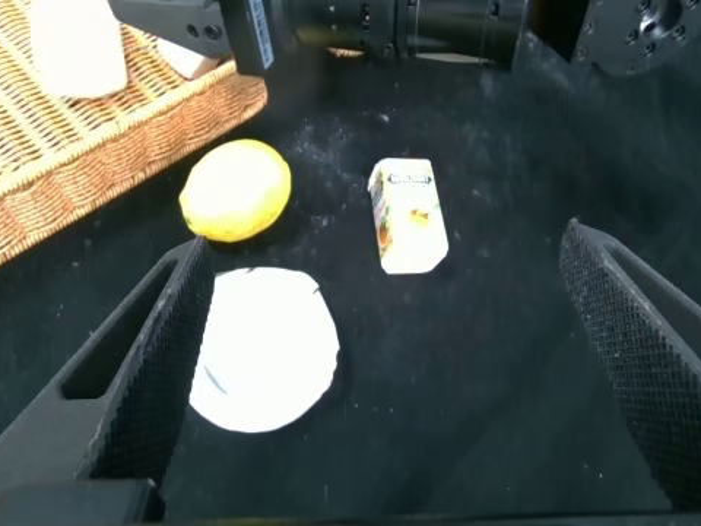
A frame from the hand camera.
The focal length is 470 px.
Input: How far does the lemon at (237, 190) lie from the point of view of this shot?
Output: Approx. 12.3 in
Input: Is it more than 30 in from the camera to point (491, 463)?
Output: No
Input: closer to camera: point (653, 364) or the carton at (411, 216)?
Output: Point (653, 364)
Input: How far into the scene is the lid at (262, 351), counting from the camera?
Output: Approx. 11.8 in
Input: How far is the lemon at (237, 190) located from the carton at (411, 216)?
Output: Approx. 4.9 in
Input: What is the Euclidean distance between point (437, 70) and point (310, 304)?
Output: Approx. 11.4 in
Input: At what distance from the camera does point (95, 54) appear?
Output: Approx. 13.7 in
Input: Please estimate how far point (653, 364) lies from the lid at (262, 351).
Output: Approx. 9.7 in
